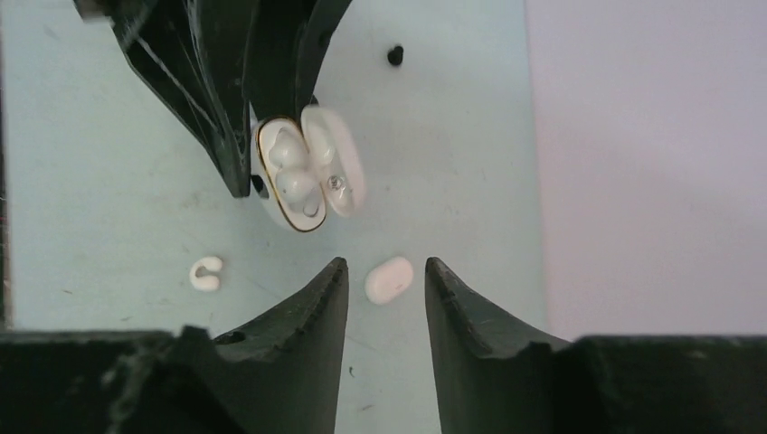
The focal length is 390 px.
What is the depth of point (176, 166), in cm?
29.8
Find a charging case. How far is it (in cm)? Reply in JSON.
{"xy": [334, 167], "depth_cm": 17.3}
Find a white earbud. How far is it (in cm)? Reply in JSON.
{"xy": [288, 155], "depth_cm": 16.6}
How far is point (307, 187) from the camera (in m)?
0.175
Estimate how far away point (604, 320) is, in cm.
64.8
